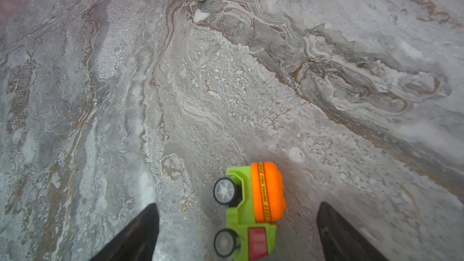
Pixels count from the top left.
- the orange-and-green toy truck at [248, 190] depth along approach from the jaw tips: 0.4 inches
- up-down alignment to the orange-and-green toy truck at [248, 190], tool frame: up 0.2 inches
